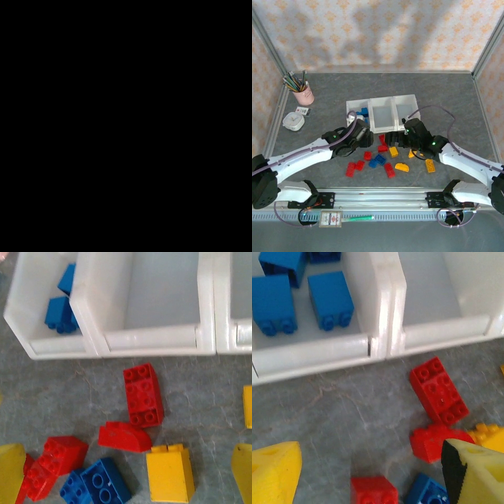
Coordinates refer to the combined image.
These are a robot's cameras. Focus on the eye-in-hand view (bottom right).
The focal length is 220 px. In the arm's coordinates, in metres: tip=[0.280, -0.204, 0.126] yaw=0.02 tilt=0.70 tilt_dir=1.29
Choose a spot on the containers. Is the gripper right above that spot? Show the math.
Containers: pixel (383, 308)
Spot straight below the gripper: (340, 433)
Error right in the picture ≈ 0.022 m
Error up in the picture ≈ 0.093 m
Picture right, in the arm's axes = (cos(yaw), sin(yaw)) = (cos(0.02), sin(0.02)) = (1.000, 0.020)
Picture up, in the arm's axes = (-sin(yaw), cos(yaw)) = (-0.020, 1.000)
Move = error right × picture right + error up × picture up = 0.022 × (1.000, 0.020) + 0.093 × (-0.020, 1.000) = (0.020, 0.093) m
New position = tip + move = (0.280, -0.204) + (0.020, 0.093) = (0.300, -0.111) m
Length of the move = √(0.020² + 0.093²) = 0.095 m
Lined up (within 0.02 m)? 0.095 ≥ 0.02, so no
